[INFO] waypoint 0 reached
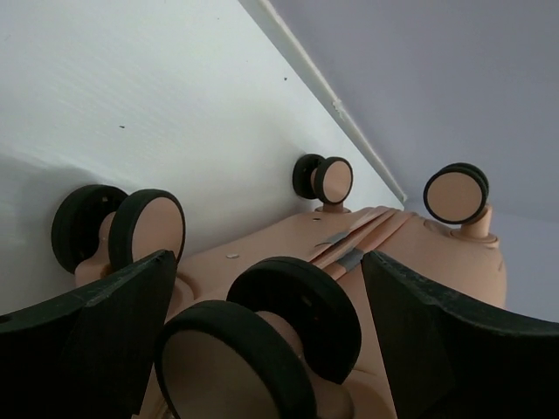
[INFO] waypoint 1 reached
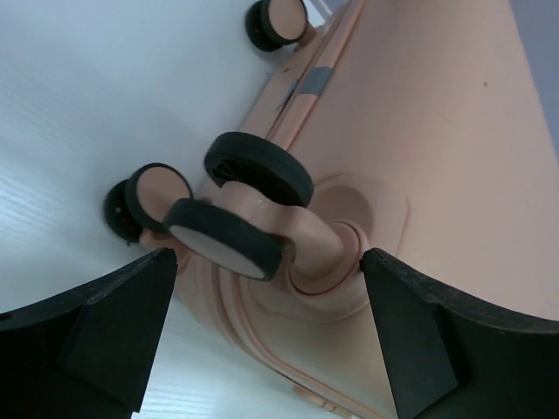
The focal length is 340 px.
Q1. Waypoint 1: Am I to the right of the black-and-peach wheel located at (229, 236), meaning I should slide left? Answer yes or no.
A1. yes

